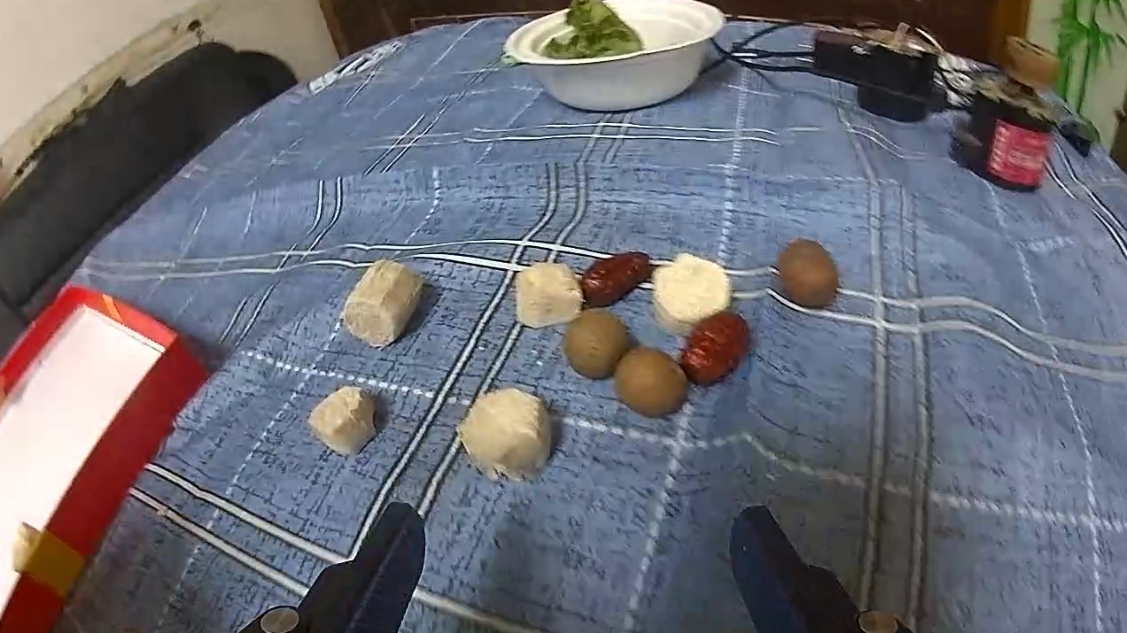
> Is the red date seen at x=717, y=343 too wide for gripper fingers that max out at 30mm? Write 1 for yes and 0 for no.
0
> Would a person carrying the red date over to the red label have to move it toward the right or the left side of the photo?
right
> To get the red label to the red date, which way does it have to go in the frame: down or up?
down
